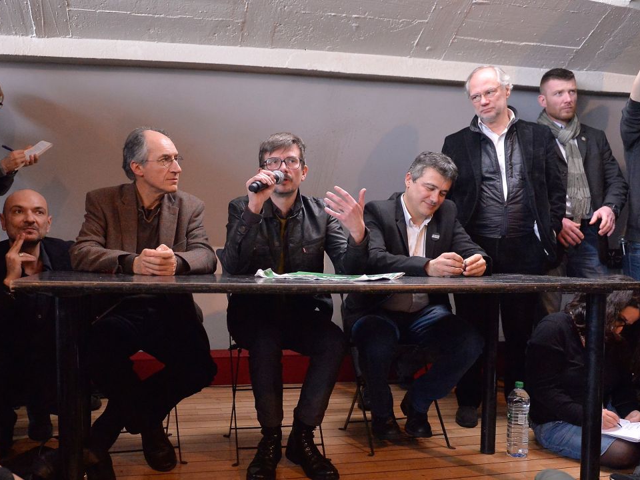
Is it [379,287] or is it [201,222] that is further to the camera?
[201,222]

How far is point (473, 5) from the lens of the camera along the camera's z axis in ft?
13.2

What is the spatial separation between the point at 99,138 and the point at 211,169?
0.65 m

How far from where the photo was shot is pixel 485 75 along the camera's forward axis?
3.69 meters

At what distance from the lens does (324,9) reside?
384 cm

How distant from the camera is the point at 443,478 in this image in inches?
103

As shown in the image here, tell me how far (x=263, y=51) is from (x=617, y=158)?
2436mm

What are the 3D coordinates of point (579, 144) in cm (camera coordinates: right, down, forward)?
(148, -55, 407)

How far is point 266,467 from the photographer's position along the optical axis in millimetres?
2535

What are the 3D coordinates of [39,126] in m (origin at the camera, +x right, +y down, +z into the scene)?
(-1.55, -0.63, 3.79)

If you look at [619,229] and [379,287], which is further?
[619,229]

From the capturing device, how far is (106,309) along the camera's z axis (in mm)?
2774

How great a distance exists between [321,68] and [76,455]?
8.90 ft

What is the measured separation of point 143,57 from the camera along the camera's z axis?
3818 millimetres

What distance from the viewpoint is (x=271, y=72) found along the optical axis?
13.4ft

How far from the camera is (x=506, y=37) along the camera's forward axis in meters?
4.25

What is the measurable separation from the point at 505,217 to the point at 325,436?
4.69 ft

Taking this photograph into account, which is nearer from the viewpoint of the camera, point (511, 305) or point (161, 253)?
point (161, 253)

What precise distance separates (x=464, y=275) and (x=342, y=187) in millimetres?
1571

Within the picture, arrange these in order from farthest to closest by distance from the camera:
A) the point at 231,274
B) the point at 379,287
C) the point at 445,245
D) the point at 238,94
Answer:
the point at 238,94 > the point at 445,245 > the point at 231,274 > the point at 379,287

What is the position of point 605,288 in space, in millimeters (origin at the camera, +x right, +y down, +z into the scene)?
(921, 156, 2300)

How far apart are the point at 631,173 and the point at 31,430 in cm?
343

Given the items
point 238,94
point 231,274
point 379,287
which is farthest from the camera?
point 238,94
